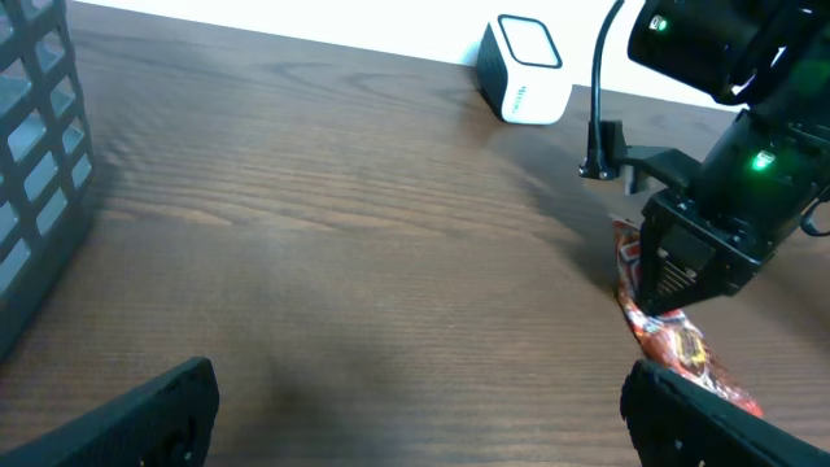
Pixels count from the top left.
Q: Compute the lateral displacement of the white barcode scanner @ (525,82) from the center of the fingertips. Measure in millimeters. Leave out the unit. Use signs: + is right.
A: 119
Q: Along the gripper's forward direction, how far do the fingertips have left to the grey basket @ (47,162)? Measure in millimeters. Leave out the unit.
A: 125
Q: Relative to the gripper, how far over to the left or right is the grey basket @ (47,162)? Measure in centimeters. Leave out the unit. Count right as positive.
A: -17.9
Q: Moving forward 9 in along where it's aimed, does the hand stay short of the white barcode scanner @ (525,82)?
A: Yes.
